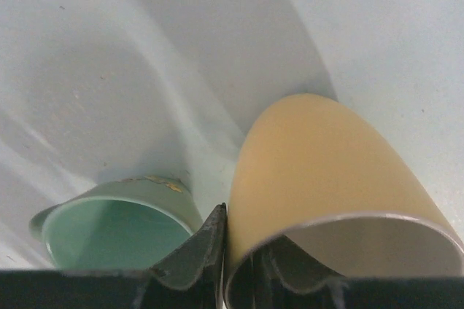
To get my fingers lined up with the light blue cup, which way and how far do I move sideways? Use centimetres. Use signs: + is right. Answer: -8.6
